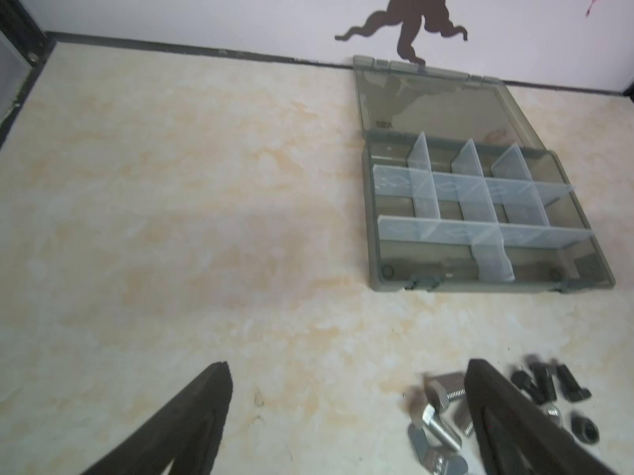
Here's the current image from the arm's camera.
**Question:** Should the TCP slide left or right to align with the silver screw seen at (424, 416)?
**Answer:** Right.

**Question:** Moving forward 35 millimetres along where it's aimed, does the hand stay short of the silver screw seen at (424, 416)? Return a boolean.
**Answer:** True

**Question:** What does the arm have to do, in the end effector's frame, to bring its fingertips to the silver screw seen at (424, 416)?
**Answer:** Right by 77 millimetres, then down by 175 millimetres, then forward by 87 millimetres.

